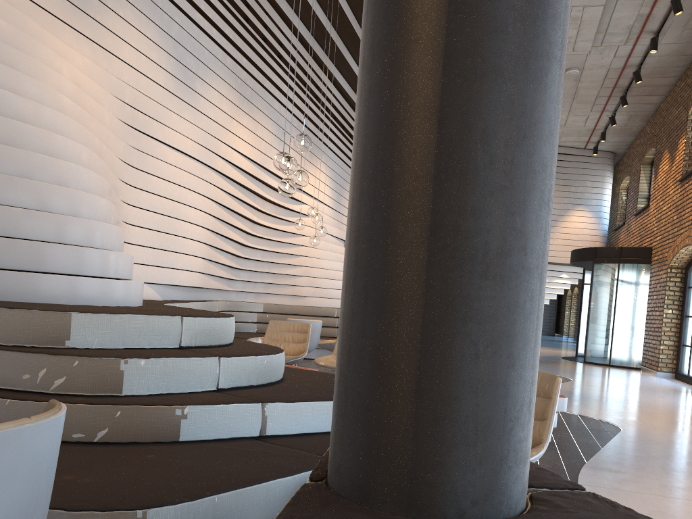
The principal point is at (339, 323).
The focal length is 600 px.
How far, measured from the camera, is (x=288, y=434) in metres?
2.89

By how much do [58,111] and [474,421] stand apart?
4.15 metres

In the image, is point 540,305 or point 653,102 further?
point 653,102

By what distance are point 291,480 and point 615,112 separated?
598 inches

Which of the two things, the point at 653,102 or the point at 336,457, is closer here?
the point at 336,457

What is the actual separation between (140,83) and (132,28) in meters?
0.47

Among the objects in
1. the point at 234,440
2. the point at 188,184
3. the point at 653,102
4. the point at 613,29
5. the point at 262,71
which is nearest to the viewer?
the point at 234,440

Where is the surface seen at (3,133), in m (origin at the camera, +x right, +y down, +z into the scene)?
(-1.97, -1.12, 3.50)

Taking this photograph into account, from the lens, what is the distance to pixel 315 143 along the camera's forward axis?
34.7 feet

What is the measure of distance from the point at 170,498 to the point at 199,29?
20.0 ft

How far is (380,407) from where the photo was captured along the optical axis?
989 mm

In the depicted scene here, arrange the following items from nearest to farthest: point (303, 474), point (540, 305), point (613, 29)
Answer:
point (540, 305), point (303, 474), point (613, 29)

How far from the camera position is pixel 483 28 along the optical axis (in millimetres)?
931

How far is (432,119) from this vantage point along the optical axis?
3.11 ft

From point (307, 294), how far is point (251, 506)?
8.78 meters

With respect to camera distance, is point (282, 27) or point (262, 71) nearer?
point (262, 71)

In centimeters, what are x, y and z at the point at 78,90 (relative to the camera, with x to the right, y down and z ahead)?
(-198, -178, 453)

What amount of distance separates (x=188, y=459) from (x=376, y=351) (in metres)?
1.61

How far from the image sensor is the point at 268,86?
27.8 ft

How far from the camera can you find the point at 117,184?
5.20 metres

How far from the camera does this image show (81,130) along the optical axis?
424 cm

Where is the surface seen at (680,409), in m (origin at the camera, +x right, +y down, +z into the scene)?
(4.32, 1.09, 7.53)

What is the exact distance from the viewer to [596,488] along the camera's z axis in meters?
3.71
